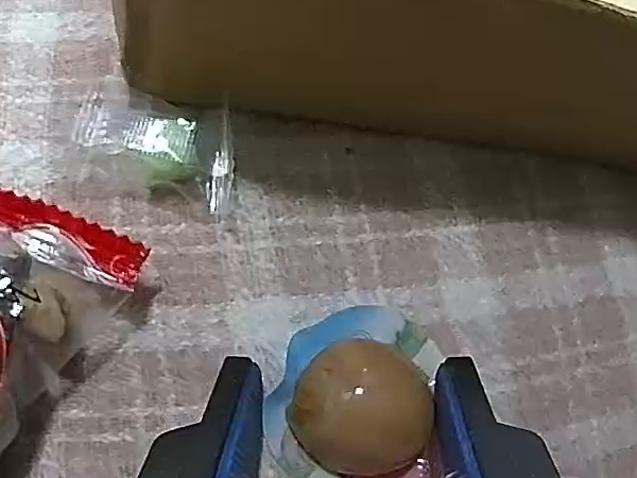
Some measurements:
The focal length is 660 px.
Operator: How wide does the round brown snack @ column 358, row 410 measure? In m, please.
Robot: 0.028 m
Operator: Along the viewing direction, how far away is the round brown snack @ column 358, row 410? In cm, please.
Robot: 11.7 cm
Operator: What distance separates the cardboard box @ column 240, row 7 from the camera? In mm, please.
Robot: 112 mm
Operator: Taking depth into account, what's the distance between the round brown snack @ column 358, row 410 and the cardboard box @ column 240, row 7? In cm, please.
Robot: 7.6 cm
